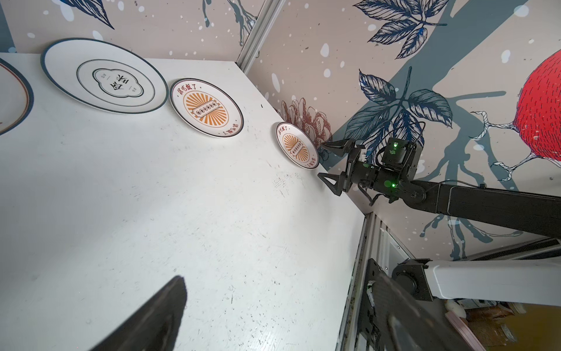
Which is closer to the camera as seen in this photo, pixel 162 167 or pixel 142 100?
pixel 162 167

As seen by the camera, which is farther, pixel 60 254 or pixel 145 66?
pixel 145 66

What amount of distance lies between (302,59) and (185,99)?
0.41 m

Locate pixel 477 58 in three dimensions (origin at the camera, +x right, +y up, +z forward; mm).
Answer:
(462, 244, 457)

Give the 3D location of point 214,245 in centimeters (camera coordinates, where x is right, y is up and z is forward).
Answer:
(-10.9, -11.8, 33.3)

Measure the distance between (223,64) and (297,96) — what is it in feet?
0.89

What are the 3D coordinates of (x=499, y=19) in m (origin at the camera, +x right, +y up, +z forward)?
(0.471, 0.303, 0.420)

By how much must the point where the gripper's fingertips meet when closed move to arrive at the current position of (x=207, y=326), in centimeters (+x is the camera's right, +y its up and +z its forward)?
(-9.9, -14.8, 17.5)

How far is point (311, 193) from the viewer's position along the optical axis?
57.5cm

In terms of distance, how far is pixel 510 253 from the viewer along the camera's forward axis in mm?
572

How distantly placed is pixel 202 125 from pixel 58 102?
0.22m

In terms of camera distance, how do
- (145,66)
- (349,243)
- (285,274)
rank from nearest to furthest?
(285,274)
(145,66)
(349,243)

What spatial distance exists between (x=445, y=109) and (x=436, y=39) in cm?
16.4

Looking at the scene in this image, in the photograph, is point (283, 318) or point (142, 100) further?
point (142, 100)

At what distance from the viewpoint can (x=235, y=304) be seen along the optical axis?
30.4 centimetres

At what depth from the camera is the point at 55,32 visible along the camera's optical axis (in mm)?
340

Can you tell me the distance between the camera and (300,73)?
2.239ft

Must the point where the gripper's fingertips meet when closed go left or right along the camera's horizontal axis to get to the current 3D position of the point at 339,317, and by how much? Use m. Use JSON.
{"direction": "right", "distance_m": 0.125}

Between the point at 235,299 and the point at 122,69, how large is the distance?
468mm

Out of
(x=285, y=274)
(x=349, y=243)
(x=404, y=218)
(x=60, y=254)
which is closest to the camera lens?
(x=60, y=254)

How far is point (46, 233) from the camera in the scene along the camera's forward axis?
0.23 meters

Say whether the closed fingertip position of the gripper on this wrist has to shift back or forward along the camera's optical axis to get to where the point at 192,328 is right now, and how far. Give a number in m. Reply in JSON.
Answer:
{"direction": "forward", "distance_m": 0.166}

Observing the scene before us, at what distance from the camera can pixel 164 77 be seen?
1.536 feet

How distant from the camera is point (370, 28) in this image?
0.54m

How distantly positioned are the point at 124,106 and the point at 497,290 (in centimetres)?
69.7

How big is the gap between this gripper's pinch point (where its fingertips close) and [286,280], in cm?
32.0

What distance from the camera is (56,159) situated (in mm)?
267
